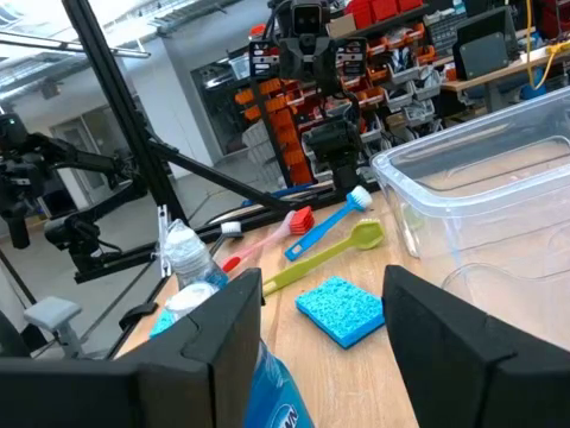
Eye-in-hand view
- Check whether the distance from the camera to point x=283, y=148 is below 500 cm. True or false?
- true
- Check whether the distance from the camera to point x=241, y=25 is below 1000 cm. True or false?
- true
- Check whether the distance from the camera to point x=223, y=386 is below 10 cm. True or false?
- true
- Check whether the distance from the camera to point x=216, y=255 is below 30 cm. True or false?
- false
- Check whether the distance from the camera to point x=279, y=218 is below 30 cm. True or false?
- false
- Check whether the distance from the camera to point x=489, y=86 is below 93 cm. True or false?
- false
